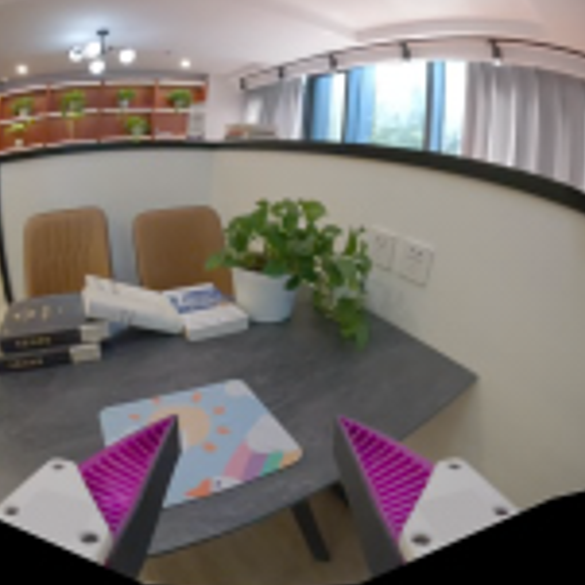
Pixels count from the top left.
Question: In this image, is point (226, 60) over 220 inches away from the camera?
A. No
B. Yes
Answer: A

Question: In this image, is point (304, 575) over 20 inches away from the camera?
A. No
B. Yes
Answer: B

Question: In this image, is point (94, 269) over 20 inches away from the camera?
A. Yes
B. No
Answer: A

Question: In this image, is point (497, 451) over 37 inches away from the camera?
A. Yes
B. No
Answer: B

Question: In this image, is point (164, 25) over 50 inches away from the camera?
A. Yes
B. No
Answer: A

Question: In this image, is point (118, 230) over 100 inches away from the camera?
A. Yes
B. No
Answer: B

